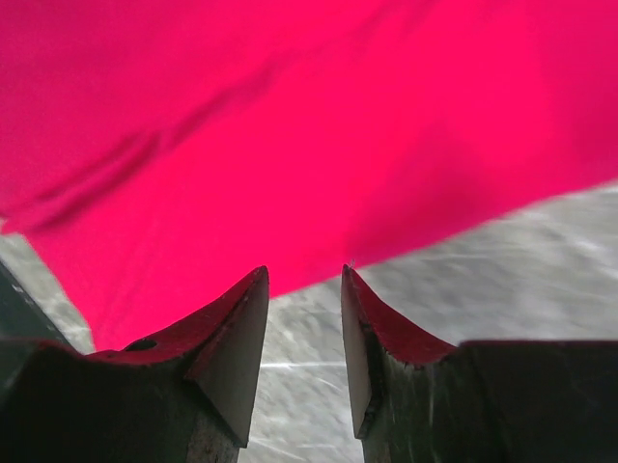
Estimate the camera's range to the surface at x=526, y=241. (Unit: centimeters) 19.7 cm.
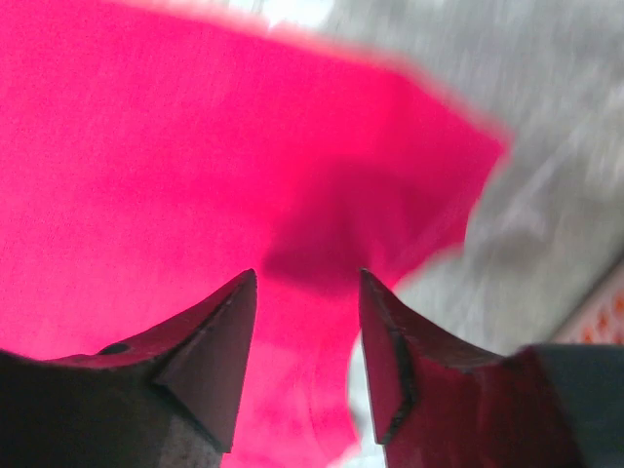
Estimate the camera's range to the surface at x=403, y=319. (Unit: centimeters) 9.6 cm.
